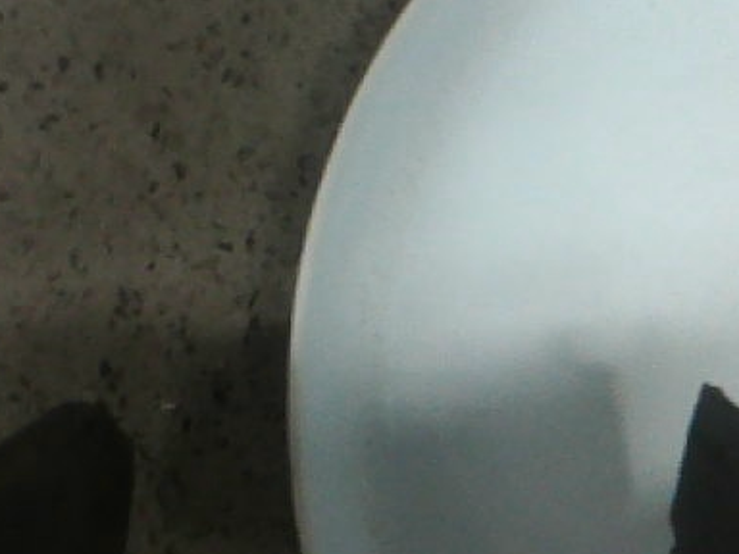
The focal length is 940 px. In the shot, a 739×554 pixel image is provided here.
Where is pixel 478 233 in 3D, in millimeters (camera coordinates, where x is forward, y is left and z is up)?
(149, -17, 7)

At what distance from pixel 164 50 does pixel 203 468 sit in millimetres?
64

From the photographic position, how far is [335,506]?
5.16 inches

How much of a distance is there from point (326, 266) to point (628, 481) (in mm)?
61

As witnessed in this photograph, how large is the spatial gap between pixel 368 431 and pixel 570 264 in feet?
0.140

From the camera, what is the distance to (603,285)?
151mm

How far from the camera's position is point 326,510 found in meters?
0.129

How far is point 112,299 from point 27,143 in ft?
0.087

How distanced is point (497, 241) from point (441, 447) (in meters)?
0.034

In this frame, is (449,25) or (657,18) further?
(657,18)

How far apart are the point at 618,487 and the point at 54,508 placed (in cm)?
8.7

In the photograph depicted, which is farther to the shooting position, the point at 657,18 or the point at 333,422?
the point at 657,18

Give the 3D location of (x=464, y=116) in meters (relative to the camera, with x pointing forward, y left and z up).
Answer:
(0.146, -0.015, 0.025)

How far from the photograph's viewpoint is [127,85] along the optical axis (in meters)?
0.146

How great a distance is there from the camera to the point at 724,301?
0.153 metres

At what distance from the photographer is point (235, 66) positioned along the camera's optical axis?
0.486 feet

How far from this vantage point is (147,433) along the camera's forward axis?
140mm

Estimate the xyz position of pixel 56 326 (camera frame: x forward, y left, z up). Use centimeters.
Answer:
(14.1, 4.6, -0.7)

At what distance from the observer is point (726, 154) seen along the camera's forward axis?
156 mm

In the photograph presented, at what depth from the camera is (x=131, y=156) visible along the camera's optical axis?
14.5cm
